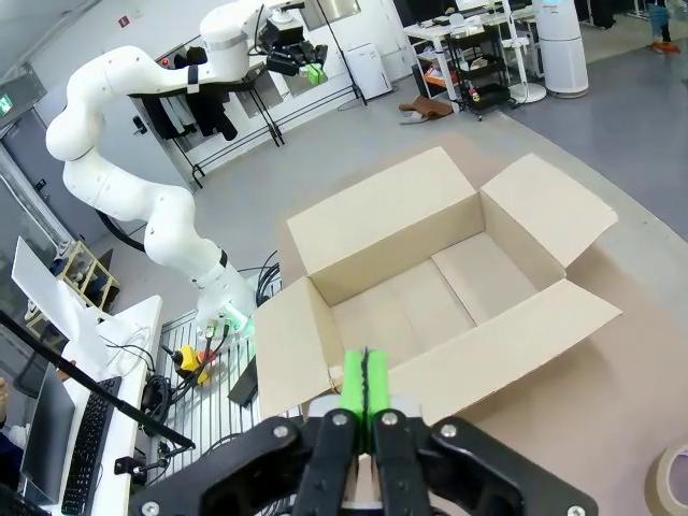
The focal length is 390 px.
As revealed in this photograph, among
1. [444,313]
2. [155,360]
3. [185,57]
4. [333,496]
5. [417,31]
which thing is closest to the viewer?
[333,496]

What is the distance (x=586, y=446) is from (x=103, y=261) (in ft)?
15.176

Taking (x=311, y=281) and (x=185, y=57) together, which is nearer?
(x=311, y=281)

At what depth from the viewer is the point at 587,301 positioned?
0.397 m

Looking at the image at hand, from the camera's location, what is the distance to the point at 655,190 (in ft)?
5.348

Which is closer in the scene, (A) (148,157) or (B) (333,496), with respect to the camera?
(B) (333,496)

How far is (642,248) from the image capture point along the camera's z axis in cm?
145.6

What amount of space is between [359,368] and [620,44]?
4988mm

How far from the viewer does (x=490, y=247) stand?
0.688 meters

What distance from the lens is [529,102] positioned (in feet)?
8.900

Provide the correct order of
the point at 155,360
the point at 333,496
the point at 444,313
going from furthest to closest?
the point at 155,360, the point at 444,313, the point at 333,496

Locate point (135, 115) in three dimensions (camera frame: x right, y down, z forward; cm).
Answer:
(-206.4, -150.4, 322.0)

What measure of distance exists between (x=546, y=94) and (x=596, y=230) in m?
3.018

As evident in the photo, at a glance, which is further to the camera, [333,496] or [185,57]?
[185,57]

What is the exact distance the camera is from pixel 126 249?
12.467 feet

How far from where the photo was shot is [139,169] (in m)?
3.549

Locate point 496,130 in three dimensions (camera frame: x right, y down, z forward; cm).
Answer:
(114.2, -102.0, 259.5)

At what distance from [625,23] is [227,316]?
604.8 centimetres

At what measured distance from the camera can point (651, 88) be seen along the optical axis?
7.404 ft

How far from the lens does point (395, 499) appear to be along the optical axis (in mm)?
72

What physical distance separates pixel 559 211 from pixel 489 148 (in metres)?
2.190

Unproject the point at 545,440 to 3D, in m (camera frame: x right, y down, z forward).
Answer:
(0.265, 0.228, 0.420)

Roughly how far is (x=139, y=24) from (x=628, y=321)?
14.133 ft
